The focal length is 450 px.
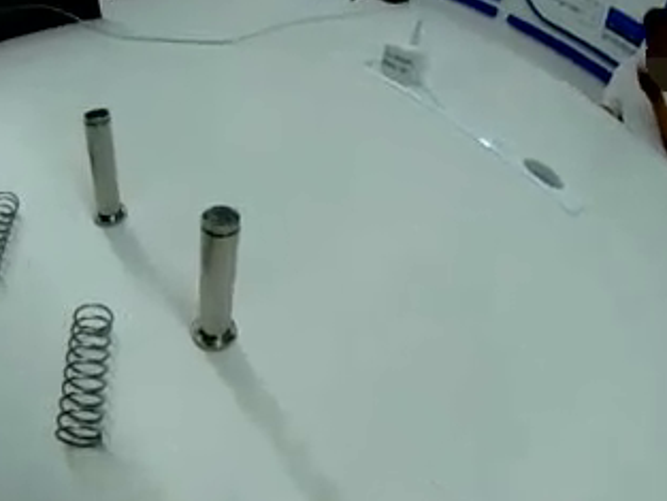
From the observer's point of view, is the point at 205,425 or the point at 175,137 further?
the point at 175,137

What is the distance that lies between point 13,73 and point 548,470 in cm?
50.0

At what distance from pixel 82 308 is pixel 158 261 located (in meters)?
0.046

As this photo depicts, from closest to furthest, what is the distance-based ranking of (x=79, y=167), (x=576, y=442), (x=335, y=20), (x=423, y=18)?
(x=576, y=442), (x=79, y=167), (x=335, y=20), (x=423, y=18)

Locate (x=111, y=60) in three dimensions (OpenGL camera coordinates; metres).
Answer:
(-0.193, 0.189, -0.360)

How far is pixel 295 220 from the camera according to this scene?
0.226 metres

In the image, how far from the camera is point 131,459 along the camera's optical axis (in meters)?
0.120

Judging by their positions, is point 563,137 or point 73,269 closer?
point 73,269

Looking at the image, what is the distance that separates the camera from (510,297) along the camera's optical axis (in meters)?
0.225

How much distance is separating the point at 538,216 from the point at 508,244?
0.061m

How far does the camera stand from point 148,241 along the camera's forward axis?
19.2 centimetres

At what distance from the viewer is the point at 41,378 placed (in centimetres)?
13.0

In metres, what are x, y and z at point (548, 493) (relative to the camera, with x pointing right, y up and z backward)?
(0.092, -0.090, -0.147)

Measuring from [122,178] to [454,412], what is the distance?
0.662ft

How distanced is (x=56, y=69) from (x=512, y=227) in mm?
399

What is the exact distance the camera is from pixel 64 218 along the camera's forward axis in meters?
0.193

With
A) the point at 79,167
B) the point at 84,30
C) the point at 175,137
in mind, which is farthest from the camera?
the point at 84,30

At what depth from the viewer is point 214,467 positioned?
0.126 meters

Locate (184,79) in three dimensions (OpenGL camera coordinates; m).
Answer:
(-0.114, 0.145, -0.338)

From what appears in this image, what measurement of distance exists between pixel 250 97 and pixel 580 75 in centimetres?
194.6

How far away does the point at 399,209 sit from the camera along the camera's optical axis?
0.839ft

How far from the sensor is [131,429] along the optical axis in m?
0.127

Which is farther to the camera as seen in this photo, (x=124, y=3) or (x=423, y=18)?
(x=423, y=18)
